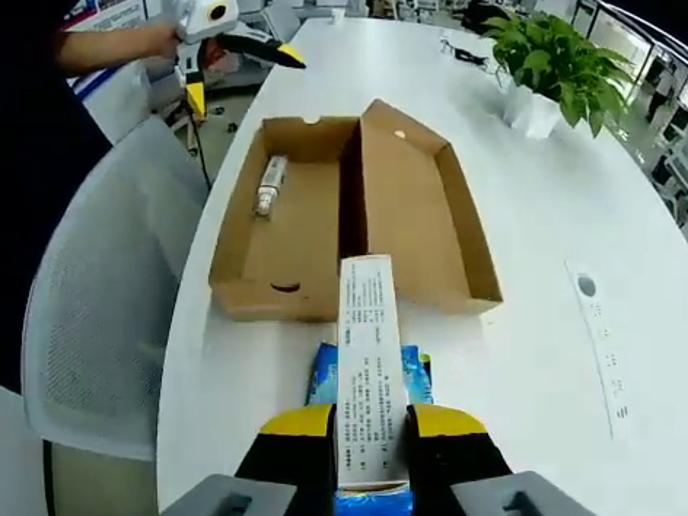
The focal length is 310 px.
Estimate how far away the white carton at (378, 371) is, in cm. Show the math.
Real span ~ 2.6 cm
Edges: (338, 371), (401, 371)
Span in pixels = 401 - 338 = 63 px
Depth = focal length * real span / span in pixels = 310 * 2.6 / 63 = 12.8 cm
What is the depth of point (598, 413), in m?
0.299
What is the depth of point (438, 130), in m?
0.595
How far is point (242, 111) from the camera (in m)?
1.943
